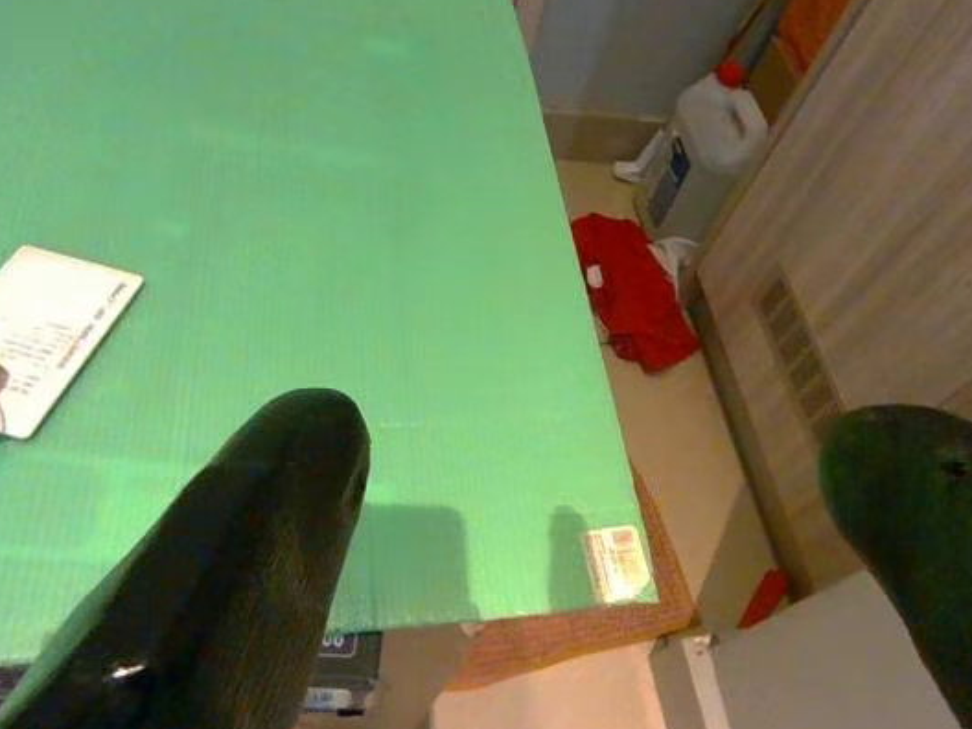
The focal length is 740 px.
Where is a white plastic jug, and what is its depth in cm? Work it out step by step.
Pixel: (713, 138)
Edges: (650, 236), (741, 89)
Apparent size = √((741 − 650)² + (236 − 89)²) = 173 px
Physical size ≈ 22.4 cm
Depth = focal length × physical size ÷ apparent size = 740 × 22.4 ÷ 173 = 95.8 cm
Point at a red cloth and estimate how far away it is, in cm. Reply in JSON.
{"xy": [636, 304], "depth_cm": 98.7}
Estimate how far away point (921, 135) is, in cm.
65.1
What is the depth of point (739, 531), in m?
0.908
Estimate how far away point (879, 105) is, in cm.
69.4
